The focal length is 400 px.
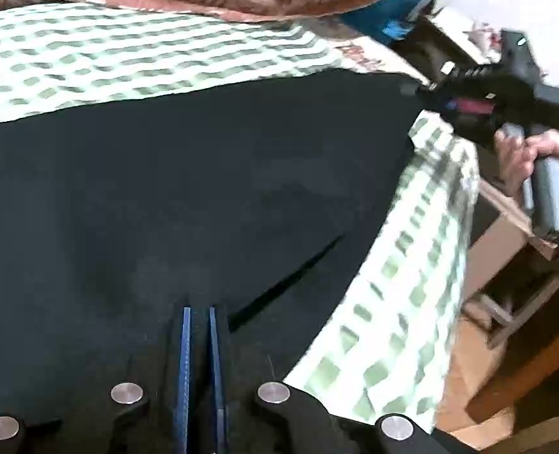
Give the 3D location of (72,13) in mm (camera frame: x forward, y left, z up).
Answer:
(375, 234, 257)

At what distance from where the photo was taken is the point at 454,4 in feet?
3.82

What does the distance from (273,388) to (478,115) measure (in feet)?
1.47

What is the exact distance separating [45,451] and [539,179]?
447 millimetres

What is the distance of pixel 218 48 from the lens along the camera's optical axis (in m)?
0.44

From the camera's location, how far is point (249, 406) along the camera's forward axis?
3.05 inches

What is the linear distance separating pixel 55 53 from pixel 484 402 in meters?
1.19

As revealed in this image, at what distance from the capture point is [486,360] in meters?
1.10

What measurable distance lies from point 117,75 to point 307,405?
0.33 m

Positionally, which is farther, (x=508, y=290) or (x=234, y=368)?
(x=508, y=290)

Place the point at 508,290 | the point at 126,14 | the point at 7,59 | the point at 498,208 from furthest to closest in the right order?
the point at 508,290 → the point at 498,208 → the point at 126,14 → the point at 7,59

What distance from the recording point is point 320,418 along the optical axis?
0.07 m

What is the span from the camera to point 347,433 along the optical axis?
0.250 ft

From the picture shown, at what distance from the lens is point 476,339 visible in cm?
113.7

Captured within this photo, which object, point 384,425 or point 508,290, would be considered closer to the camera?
point 384,425

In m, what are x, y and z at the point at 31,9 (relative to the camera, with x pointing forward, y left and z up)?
(0.350, 0.279, 0.261)

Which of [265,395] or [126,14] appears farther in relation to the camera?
[126,14]

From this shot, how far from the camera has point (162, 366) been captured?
87mm

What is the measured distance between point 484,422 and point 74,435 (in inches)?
47.47

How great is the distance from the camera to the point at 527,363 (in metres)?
0.93

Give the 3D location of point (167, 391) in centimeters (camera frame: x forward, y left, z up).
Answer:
(7.8, 2.3, -3.6)

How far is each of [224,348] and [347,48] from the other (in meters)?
0.65

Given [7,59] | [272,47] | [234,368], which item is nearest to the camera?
[234,368]
